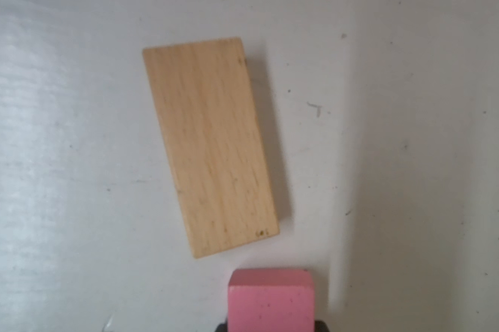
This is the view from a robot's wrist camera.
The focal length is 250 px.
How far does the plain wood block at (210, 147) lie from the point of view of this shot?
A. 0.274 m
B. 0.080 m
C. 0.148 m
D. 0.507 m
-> B.
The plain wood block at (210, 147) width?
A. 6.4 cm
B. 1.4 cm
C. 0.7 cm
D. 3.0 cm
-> D.
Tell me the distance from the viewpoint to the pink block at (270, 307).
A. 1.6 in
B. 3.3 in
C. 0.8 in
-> B.
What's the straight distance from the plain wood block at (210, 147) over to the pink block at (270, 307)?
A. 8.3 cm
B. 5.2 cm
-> B.
